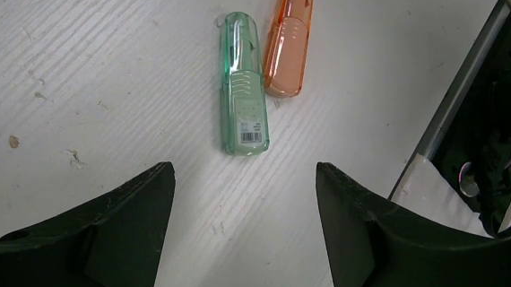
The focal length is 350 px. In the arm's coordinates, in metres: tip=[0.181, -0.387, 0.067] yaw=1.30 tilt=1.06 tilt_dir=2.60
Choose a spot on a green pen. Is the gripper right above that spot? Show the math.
Green pen: pixel (245, 117)
Where the gripper would land: (202, 170)
Gap right in the picture ≈ 0.021 m
Gap up in the picture ≈ 0.030 m
Picture right, in the arm's axes = (cos(yaw), sin(yaw)) = (cos(1.30), sin(1.30)) = (0.267, 0.964)
Picture up, in the arm's axes = (-sin(yaw), cos(yaw)) = (-0.964, 0.267)
Move = gap right * picture right + gap up * picture up = 0.021 * (0.267, 0.964) + 0.030 * (-0.964, 0.267) = (-0.023, 0.028) m
Target = tip + move = (0.181, -0.387) + (-0.023, 0.028) = (0.158, -0.359) m
Distance to move = sqrt((-0.023)^2 + 0.028^2) = 0.036 m
Lined up (within 0.02 m)? 0.036 >= 0.02, so no
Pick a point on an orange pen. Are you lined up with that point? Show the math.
Orange pen: pixel (284, 63)
Where the gripper would land: (202, 170)
Gap right in the picture ≈ 0.047 m
Gap up in the picture ≈ 0.065 m
Picture right, in the arm's axes = (cos(yaw), sin(yaw)) = (cos(1.30), sin(1.30)) = (0.267, 0.964)
Picture up, in the arm's axes = (-sin(yaw), cos(yaw)) = (-0.964, 0.267)
Move = gap right * picture right + gap up * picture up = 0.047 * (0.267, 0.964) + 0.065 * (-0.964, 0.267) = (-0.050, 0.063) m
Target = tip + move = (0.181, -0.387) + (-0.050, 0.063) = (0.131, -0.324) m
Distance to move = sqrt((-0.050)^2 + 0.063^2) = 0.080 m
Lined up (within 0.02 m)? 0.080 >= 0.02, so no
